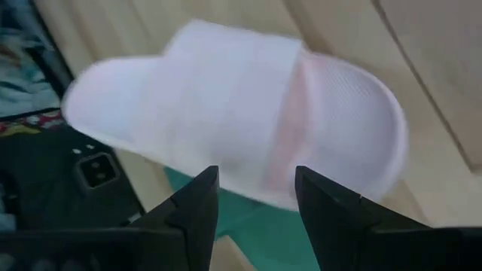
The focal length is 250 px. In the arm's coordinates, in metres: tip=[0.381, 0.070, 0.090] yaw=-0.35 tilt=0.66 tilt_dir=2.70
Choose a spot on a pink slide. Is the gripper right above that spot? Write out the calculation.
Pink slide: at (234, 121)
Going straight down, the gripper lands at: (316, 141)
Gap right in the image ≈ -0.026 m
Gap up in the image ≈ 0.019 m
Image right, in the arm's axes = (cos(yaw), sin(yaw)) = (cos(-0.35), sin(-0.35)) = (0.939, -0.343)
Image up, in the arm's axes = (-sin(yaw), cos(yaw)) = (0.343, 0.939)
Move = gap right · image right + gap up · image up = -0.026 · (0.939, -0.343) + 0.019 · (0.343, 0.939) = (-0.018, 0.027) m
New position = tip + move = (0.381, 0.070) + (-0.018, 0.027) = (0.363, 0.097) m
Distance to move = √((-0.018)² + 0.027²) = 0.032 m
Lined up (within 0.02 m)? 0.032 ≥ 0.02, so no
